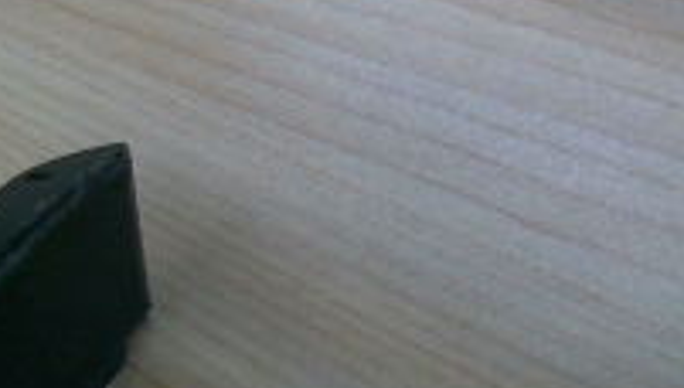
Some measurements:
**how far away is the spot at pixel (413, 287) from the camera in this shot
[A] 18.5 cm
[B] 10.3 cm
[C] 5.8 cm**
[B]

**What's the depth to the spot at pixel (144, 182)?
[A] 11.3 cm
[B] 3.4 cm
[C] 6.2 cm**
[A]

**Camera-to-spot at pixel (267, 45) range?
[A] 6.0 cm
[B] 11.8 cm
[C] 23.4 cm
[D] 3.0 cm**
[B]

